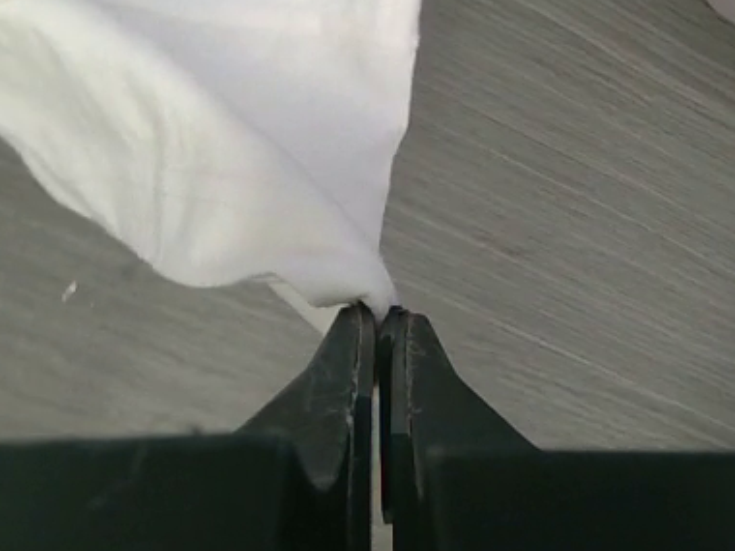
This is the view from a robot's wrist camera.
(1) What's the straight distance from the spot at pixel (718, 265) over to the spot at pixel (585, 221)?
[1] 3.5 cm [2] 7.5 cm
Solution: 2
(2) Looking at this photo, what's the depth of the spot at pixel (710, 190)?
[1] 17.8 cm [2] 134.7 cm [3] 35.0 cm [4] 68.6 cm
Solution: 3
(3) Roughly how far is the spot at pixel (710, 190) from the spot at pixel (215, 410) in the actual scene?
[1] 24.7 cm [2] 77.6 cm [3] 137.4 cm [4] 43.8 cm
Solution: 1
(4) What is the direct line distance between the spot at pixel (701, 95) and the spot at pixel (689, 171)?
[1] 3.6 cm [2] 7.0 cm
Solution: 1
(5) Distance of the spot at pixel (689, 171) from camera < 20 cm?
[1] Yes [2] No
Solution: 2
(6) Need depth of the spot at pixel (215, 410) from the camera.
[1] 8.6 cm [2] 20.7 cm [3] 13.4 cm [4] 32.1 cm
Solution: 4
